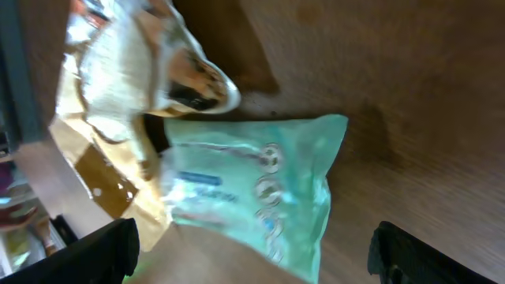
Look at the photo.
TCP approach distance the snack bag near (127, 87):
8.8 cm
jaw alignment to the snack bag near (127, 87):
left: 7.8 cm, up: 3.5 cm
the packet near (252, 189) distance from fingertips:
3.2 cm
